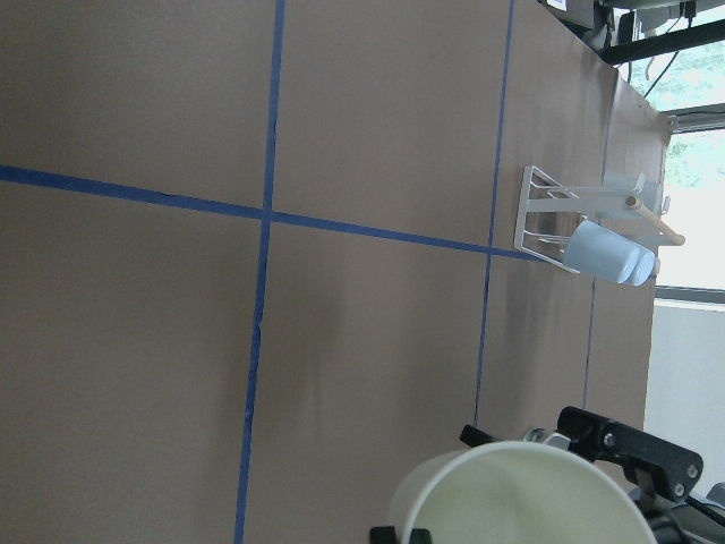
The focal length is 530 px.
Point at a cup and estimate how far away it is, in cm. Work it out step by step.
Pixel: (500, 492)
Opposite edges: (395, 493), (623, 493)
Apparent span = 623 - 395 = 228 px
Actual span ≈ 10.7 cm
Depth = focal length × actual span / apparent span = 530 × 10.7 / 228 = 24.9 cm
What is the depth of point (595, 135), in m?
1.014
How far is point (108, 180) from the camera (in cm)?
39.1
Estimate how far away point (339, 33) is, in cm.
54.1
